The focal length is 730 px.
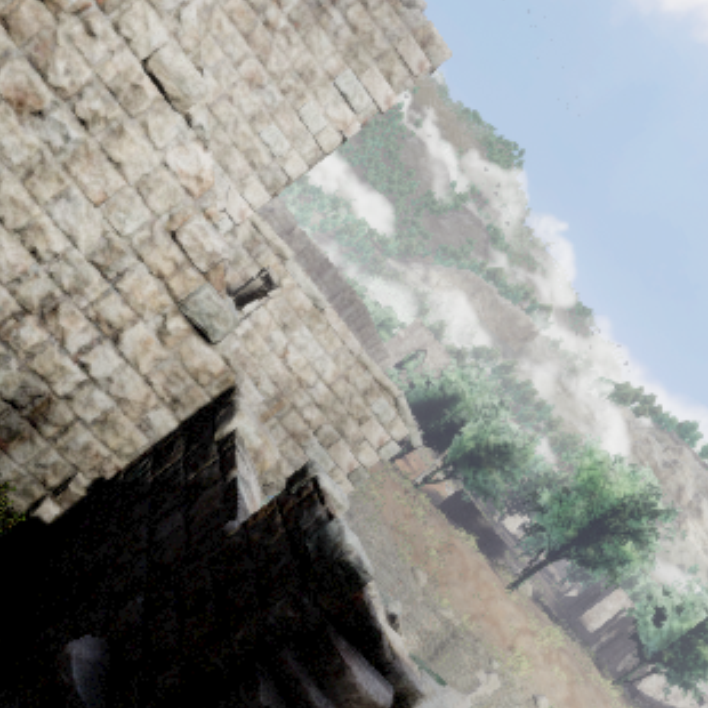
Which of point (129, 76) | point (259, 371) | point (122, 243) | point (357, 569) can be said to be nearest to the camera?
point (357, 569)

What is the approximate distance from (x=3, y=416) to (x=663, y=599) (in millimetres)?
51262

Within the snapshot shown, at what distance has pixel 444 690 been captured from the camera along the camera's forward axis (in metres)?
31.3

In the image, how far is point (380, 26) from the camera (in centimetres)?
1313

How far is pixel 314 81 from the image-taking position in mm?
13124

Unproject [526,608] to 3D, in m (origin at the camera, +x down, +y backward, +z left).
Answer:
(17.20, -49.92, -11.61)

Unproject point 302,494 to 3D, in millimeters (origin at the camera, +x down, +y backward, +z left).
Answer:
(1071, -5571, 395)

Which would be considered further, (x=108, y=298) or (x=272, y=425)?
(x=272, y=425)

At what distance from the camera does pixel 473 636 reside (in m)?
44.0

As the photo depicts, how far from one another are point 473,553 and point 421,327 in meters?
27.9

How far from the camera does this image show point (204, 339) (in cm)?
922

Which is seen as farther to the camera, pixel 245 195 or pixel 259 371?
pixel 259 371

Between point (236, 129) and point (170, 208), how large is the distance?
495 centimetres

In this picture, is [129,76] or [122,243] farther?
[122,243]

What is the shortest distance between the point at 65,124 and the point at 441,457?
4821 centimetres

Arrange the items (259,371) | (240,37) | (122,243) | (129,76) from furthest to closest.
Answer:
(259,371) > (240,37) > (122,243) > (129,76)

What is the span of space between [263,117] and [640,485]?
43.2 metres

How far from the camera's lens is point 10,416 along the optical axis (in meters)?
8.90

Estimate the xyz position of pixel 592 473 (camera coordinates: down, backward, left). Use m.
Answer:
(7.76, -47.96, -15.42)

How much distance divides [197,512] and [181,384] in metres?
2.55

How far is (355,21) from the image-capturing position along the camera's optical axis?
13041mm

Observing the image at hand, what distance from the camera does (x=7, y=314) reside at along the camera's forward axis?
853 cm

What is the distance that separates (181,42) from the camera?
8165 millimetres
